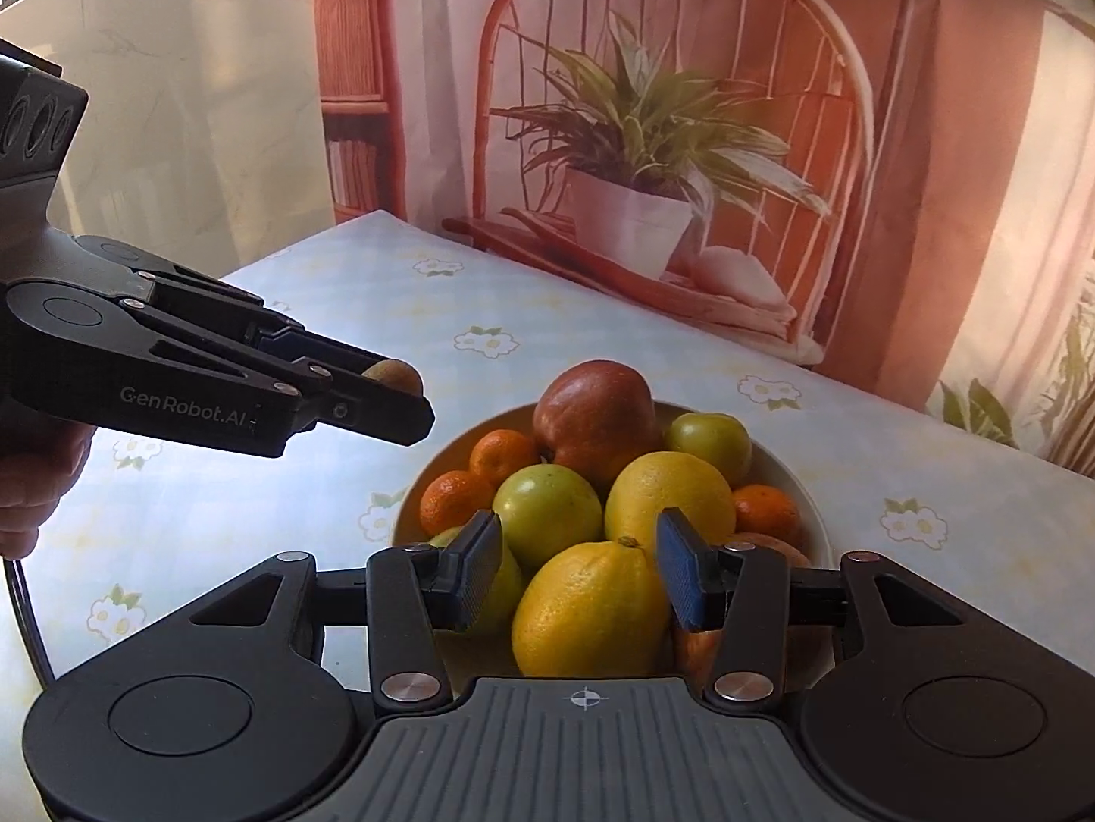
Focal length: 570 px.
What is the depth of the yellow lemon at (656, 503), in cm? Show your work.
Real span ≈ 5.2 cm
Edges: (604, 512), (730, 491)
Span in the image = √((730 − 604)² + (512 − 491)²) = 128 px
Depth = focal length × real span ÷ span in the image = 570 × 5.2 ÷ 128 = 23.2 cm
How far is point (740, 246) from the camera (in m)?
0.47
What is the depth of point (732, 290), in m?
0.50
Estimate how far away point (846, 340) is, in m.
0.47
